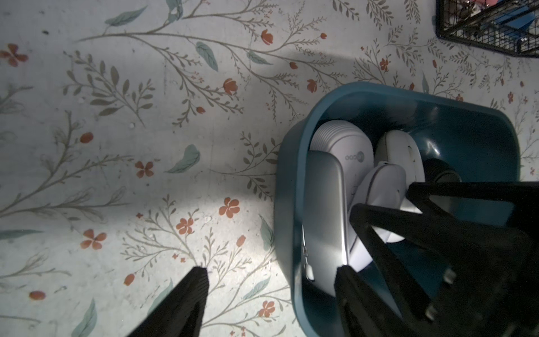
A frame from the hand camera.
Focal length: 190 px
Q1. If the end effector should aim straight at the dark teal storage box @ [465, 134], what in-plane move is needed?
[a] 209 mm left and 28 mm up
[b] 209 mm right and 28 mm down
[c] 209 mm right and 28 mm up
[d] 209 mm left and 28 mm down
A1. c

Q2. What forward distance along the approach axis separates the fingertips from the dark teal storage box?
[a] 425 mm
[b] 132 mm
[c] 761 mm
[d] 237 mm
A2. b

